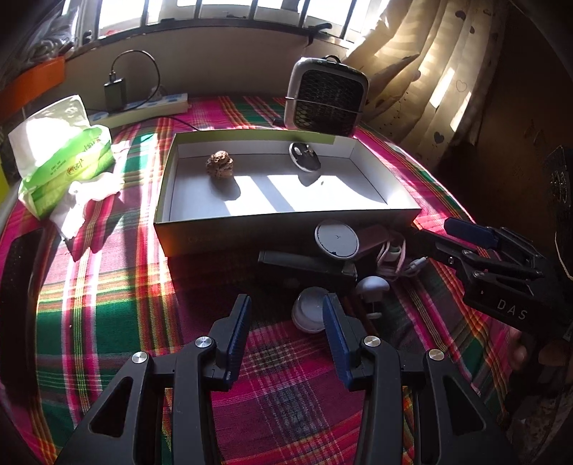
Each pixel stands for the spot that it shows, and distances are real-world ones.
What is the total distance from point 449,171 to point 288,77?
0.801m

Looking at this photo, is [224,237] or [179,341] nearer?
[179,341]

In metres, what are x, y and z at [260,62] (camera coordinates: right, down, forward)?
(-0.067, -0.473, 0.432)

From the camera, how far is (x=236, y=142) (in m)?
0.236

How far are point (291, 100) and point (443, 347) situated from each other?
0.352 m

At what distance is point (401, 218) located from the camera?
0.194 metres

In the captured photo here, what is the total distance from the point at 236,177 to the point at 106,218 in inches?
5.56

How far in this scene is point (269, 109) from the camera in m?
0.400

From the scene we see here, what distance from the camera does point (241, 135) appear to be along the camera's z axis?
23.0 centimetres

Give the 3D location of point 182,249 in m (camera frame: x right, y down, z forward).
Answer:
(-0.073, 0.004, 0.144)

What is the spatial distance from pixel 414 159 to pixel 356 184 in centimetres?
26.3

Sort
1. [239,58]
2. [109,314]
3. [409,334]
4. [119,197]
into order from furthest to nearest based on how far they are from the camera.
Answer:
1. [239,58]
2. [119,197]
3. [409,334]
4. [109,314]

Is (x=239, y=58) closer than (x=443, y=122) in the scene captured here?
Yes

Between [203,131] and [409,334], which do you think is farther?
[203,131]

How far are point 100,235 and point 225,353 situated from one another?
0.166 m

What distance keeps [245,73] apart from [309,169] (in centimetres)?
43.3

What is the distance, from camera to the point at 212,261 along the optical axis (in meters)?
0.154

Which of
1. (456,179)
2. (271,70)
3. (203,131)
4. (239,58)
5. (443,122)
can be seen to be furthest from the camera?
(456,179)

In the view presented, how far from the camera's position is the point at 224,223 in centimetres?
13.6

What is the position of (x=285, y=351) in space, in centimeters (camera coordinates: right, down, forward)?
(0.0, 6.7, 12.5)

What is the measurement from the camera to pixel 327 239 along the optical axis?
147 millimetres

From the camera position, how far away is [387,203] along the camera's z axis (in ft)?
0.800

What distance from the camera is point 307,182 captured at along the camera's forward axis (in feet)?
0.779
